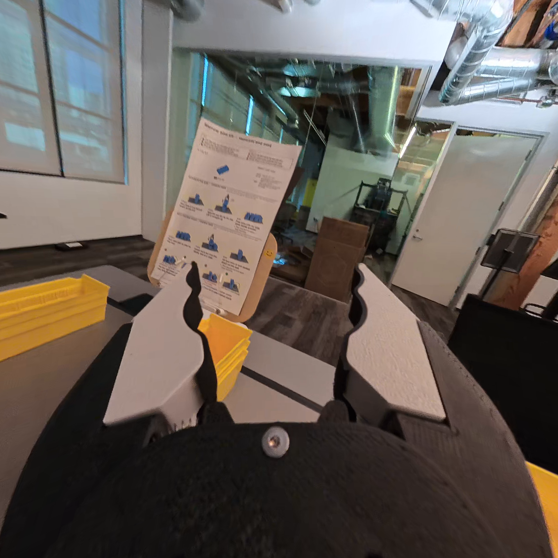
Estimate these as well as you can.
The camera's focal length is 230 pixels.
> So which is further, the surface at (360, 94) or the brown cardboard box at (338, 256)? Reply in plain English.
Ranking the surface at (360, 94) and the brown cardboard box at (338, 256) by depth, the farther comes out as the surface at (360, 94).
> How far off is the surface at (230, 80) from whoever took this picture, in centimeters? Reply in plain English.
The surface at (230, 80) sits 431cm from the camera.
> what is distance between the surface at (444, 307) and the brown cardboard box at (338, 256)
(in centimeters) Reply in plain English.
The straight-line distance between the surface at (444, 307) and the brown cardboard box at (338, 256) is 214cm.
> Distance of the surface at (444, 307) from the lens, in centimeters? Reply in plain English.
The range from the camera to the surface at (444, 307) is 363cm.
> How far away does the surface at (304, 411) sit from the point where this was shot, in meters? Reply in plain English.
The camera is separated from the surface at (304, 411) by 0.52m.
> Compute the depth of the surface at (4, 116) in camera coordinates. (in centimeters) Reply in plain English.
The surface at (4, 116) is at a depth of 206cm.
